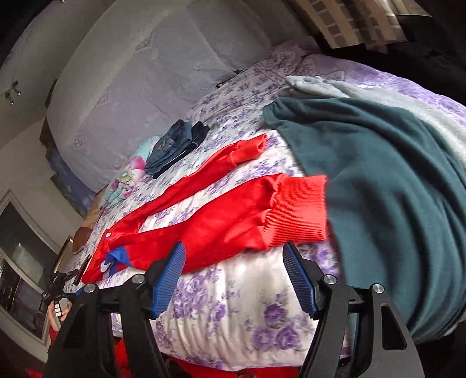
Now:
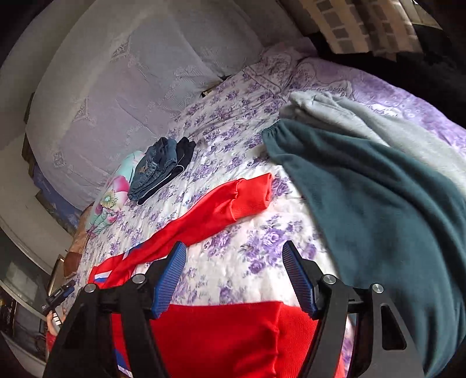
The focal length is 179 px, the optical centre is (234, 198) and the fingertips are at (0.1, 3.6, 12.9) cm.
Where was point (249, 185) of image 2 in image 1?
[247, 142]
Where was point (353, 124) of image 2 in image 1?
[329, 91]
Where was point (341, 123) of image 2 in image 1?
[320, 91]
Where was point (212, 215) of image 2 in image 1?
[215, 163]
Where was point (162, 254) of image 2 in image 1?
[170, 203]
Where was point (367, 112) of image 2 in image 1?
[344, 85]
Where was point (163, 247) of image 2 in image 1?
[172, 198]
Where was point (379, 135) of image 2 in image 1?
[350, 96]
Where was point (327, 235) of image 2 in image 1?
[304, 163]
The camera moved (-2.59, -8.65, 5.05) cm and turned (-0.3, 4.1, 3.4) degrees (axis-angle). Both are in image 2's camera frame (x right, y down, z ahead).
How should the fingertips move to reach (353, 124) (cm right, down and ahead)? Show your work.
Match in image 1: (329, 91)
Lens distortion: large, but it mostly cancels out here
Corrected for the turn = (329, 91) rotated by (0.3, -4.1, -3.4) degrees = (307, 88)
Parallax in x = 307 - 353 = -46 px
Pixels from centre = 307 - 234 = 73 px
Depth = (focal length · move right - pixels from centre · move ahead) / parallax = (179 · (-2.59) - 73 · 5.05) / (-46) = (-463.61 - 368.65) / (-46) = -832.26 / (-46) = 18.1 cm
Right of the camera ≈ 15.6 cm
Down from the camera ≈ -9.7 cm
From the fingertips = (right, down, depth) - fingertips = (15.6, -9.7, 18.1) - (0.1, 3.6, 12.9) = (15.5, -13.3, 5.2) cm
Between the fingers? no
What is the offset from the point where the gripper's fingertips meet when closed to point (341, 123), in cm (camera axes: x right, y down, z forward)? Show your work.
Match in image 1: (320, 91)
Lens distortion: large, but it mostly cancels out here
Corrected for the turn = (320, 91) rotated by (0.3, -4.1, -3.4) degrees = (299, 89)
Parallax in x = 299 - 341 = -42 px
Pixels from centre = 299 - 234 = 65 px
Depth = (focal length · move right - pixels from centre · move ahead) / parallax = (179 · (-2.59) - 65 · 5.05) / (-42) = (-463.61 - 328.25) / (-42) = -791.86 / (-42) = 18.9 cm
Right of the camera ≈ 14.0 cm
Down from the camera ≈ -9.8 cm
From the fingertips = (right, down, depth) - fingertips = (14.0, -9.8, 18.9) - (0.1, 3.6, 12.9) = (13.9, -13.4, 6.0) cm
Between the fingers? no
